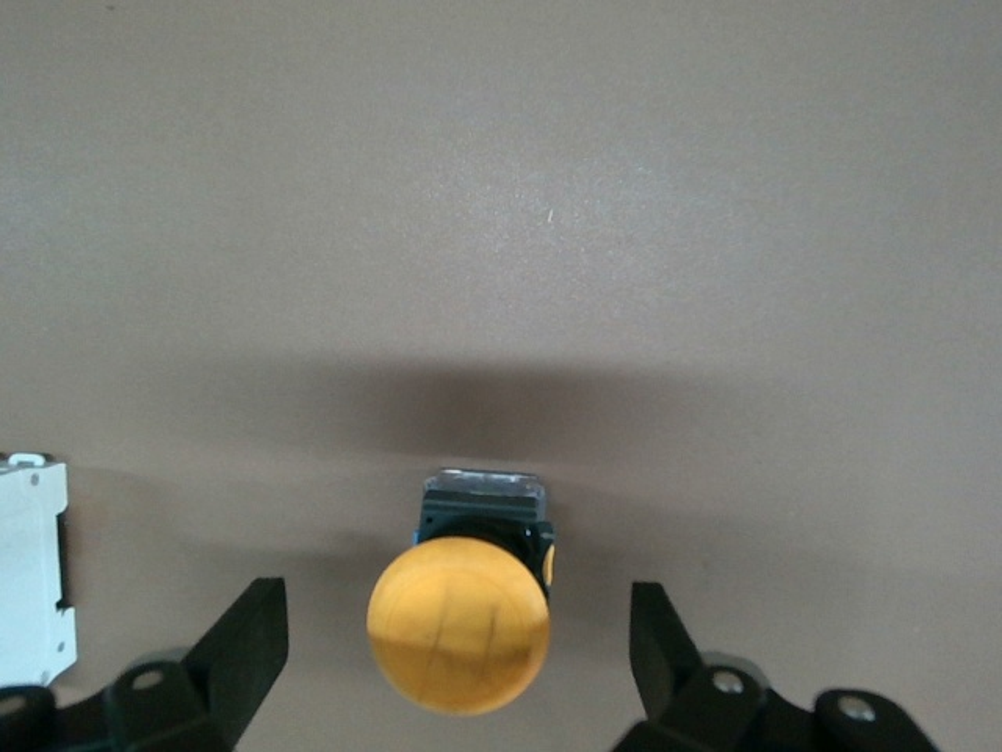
<question>I'm about to grab the yellow button near (457,625). How wide is it? [centimeters] Return JSON.</question>
<answer>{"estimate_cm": 3.8}</answer>
<question>How far off is the yellow button near (457,625) from whoever took this picture? [centimeters] Return JSON.</question>
<answer>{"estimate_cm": 12.5}</answer>
